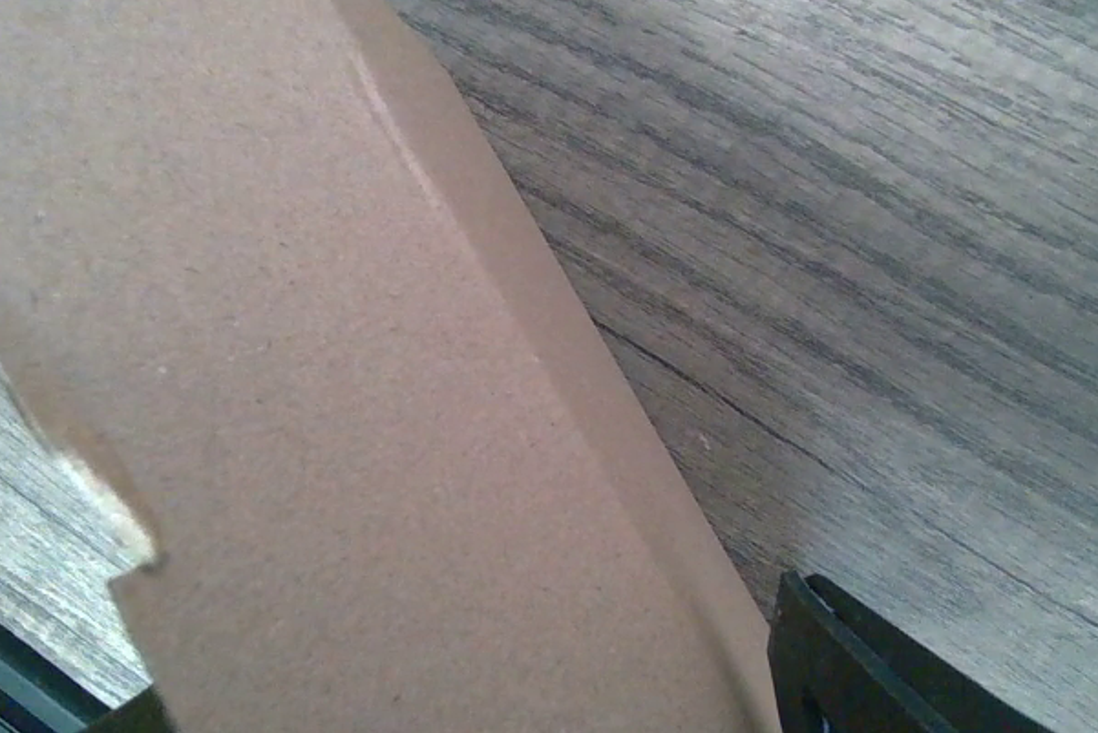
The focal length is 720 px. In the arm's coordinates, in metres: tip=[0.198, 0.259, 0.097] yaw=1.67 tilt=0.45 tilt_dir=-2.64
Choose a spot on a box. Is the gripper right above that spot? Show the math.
Box: pixel (284, 313)
Going straight down, the gripper lands at: (629, 487)
Gap right in the picture ≈ -0.026 m
Gap up in the picture ≈ 0.040 m
Picture right, in the arm's axes = (cos(yaw), sin(yaw)) = (cos(1.67), sin(1.67)) = (-0.099, 0.995)
Picture up, in the arm's axes = (-sin(yaw), cos(yaw)) = (-0.995, -0.099)
Move = gap right × picture right + gap up × picture up = -0.026 × (-0.099, 0.995) + 0.040 × (-0.995, -0.099) = (-0.037, -0.030) m
Goal = tip + move = (0.198, 0.259) + (-0.037, -0.030) = (0.161, 0.229) m
Length of the move = √((-0.037)² + (-0.030)²) = 0.048 m
Lined up (within 0.02 m)? 0.048 ≥ 0.02, so no
